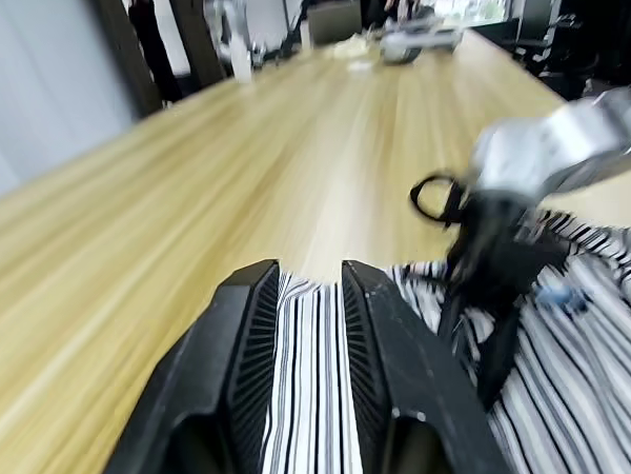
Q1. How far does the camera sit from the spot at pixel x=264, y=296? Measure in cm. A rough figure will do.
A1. 8 centimeters

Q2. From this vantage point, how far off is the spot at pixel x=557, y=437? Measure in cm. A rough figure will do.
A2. 18 centimeters

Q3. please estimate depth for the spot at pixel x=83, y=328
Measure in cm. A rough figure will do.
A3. 32 centimeters

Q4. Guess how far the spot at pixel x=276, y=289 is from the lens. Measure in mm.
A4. 90 millimeters

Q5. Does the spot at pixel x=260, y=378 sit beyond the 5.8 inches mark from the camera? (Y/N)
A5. N

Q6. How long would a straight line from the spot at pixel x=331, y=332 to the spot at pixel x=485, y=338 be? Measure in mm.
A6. 117 millimeters

